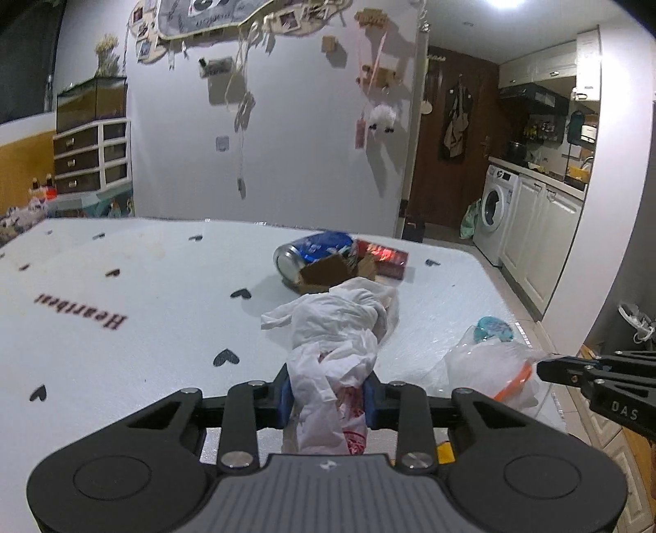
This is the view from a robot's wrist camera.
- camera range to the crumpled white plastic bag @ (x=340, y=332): 0.146 m
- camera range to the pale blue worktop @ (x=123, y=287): 0.372 m
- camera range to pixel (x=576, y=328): 1.199 m
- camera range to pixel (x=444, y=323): 0.355 m
